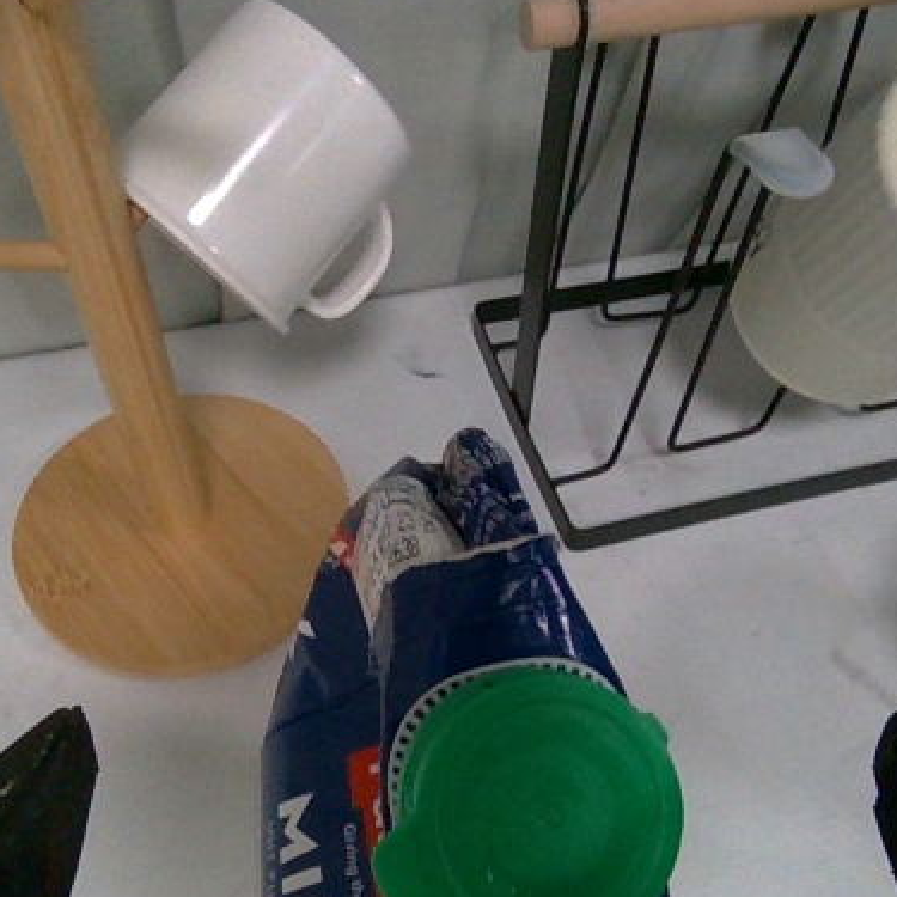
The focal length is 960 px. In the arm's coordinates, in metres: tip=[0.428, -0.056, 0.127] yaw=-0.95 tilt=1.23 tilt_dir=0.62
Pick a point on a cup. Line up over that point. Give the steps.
Cup: at (264, 161)
Spot straight below the gripper: (461, 717)
Error right in the image: about -0.039 m
Error up in the image: about 0.184 m
Image right, in the arm's axes = (cos(yaw), sin(yaw)) = (cos(-0.95), sin(-0.95)) = (0.582, -0.813)
Image up, in the arm's axes = (-sin(yaw), cos(yaw)) = (0.813, 0.582)
Move = error right * image right + error up * image up = -0.039 * (0.582, -0.813) + 0.184 * (0.813, 0.582) = (0.127, 0.139) m
New position = tip + move = (0.428, -0.056) + (0.127, 0.139) = (0.555, 0.083) m
Distance to move = sqrt(0.127^2 + 0.139^2) = 0.188 m
Lined up already (within 0.02 m)? 0.188 >= 0.02, so no
